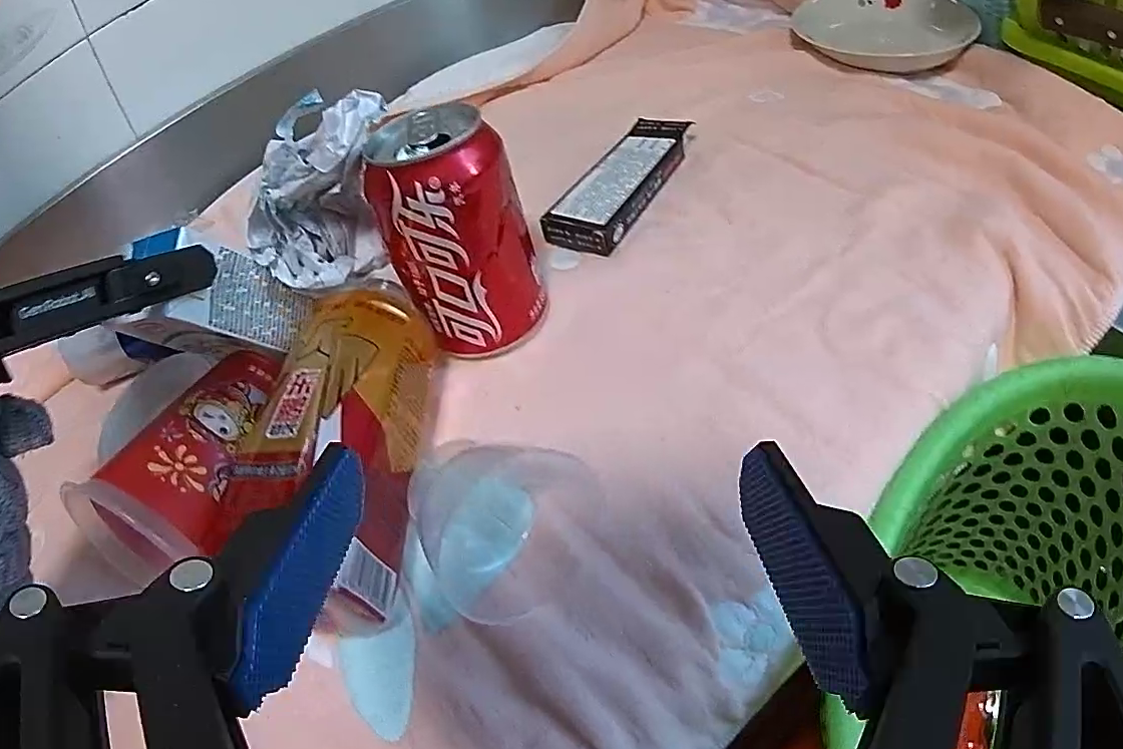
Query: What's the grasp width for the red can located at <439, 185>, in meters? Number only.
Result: 0.062
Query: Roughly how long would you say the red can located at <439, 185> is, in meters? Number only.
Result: 0.119
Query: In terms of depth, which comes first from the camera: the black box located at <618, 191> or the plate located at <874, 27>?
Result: black box
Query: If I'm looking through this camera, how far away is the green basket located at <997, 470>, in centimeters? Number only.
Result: 26.0
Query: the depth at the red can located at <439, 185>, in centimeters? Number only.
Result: 24.1
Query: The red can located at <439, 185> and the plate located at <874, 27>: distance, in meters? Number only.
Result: 0.477
